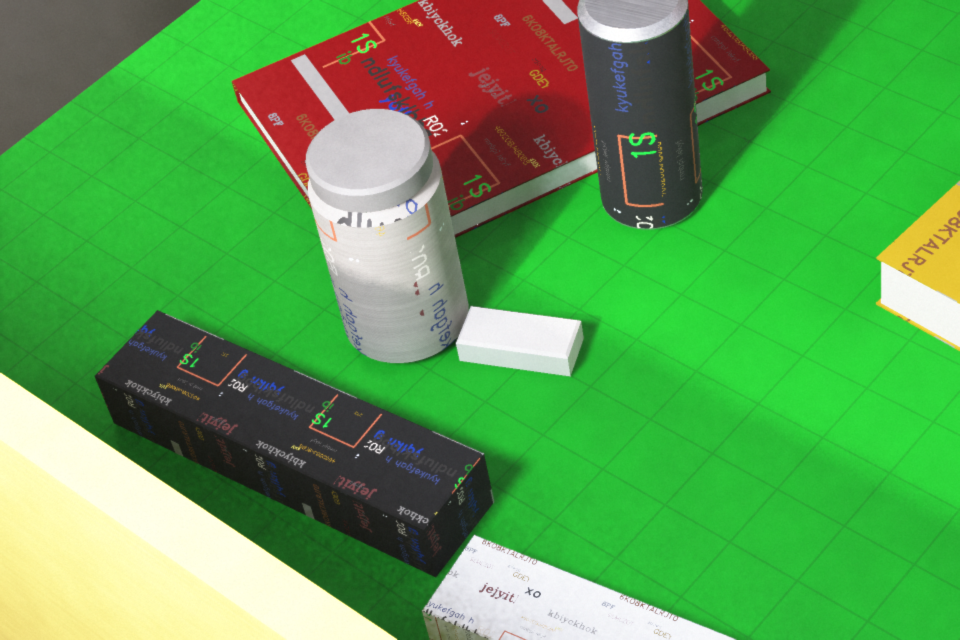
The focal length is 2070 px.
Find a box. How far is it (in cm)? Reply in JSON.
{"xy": [298, 441], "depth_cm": 95.6}
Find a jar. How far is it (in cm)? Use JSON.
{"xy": [387, 235], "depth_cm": 95.9}
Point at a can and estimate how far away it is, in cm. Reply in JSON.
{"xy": [642, 109], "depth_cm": 100.5}
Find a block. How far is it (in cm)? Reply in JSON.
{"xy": [520, 341], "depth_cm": 100.9}
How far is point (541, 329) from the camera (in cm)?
101.2
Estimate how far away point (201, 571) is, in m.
0.655
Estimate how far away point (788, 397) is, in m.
0.983
